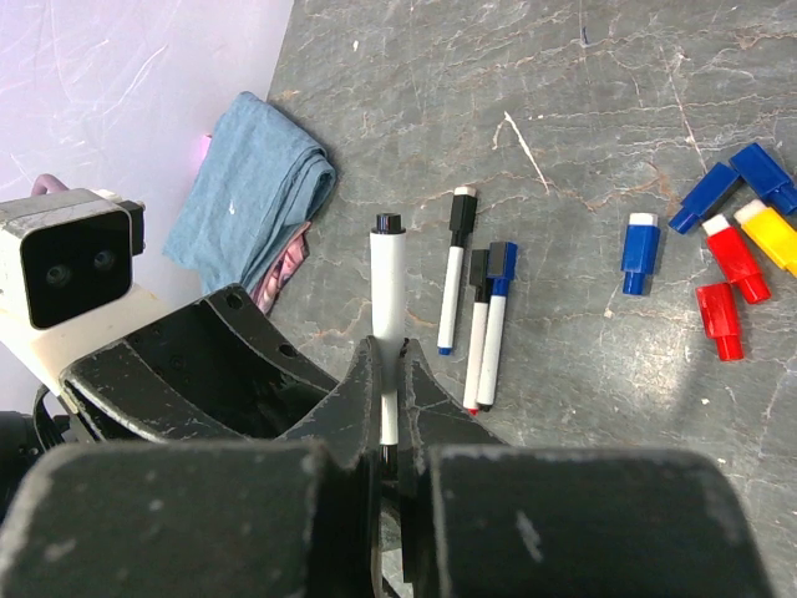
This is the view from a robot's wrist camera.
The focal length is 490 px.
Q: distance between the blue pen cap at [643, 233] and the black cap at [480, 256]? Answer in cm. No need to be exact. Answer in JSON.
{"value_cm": 10}
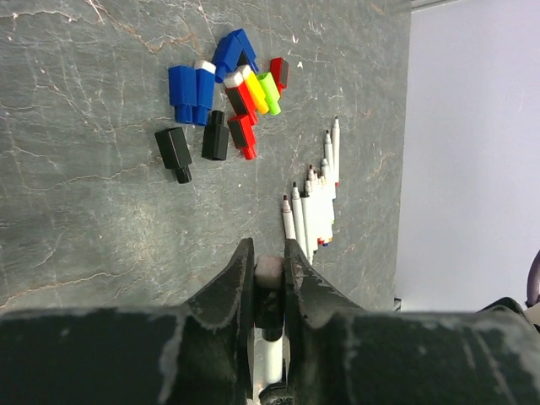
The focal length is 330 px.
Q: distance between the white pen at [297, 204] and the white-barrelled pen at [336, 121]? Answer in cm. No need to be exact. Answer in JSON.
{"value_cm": 14}
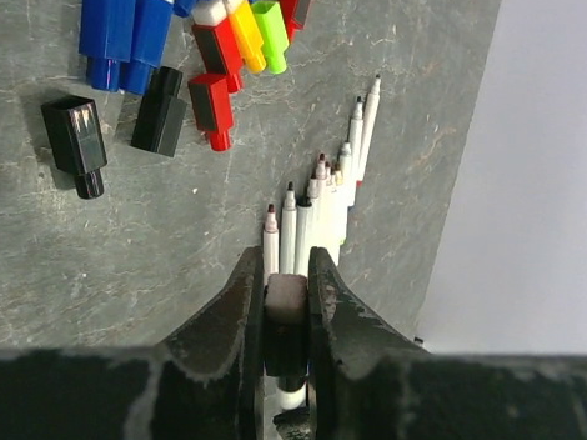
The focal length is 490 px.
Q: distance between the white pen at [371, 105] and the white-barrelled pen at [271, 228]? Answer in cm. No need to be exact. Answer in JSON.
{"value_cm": 14}
